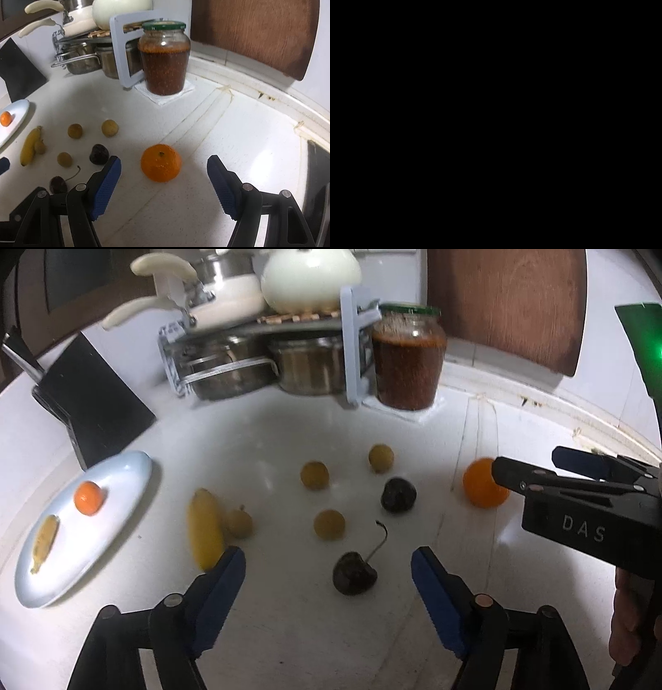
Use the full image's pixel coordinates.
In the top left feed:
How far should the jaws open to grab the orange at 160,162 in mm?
Around 48 millimetres
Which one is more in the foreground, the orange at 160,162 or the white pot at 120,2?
The orange
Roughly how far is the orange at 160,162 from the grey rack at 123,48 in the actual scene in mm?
Around 224 millimetres
